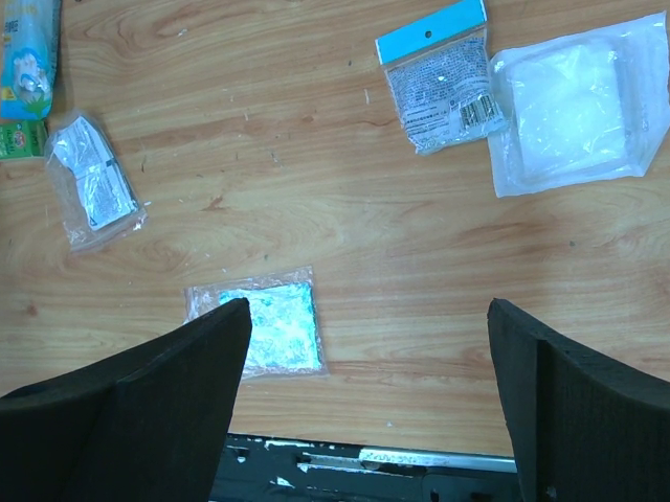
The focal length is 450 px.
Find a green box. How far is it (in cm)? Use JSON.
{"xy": [19, 136], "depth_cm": 42.3}
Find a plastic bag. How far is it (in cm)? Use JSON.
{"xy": [580, 84], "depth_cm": 27.0}
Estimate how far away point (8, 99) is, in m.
0.441
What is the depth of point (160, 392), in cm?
8.9
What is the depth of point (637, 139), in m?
0.264
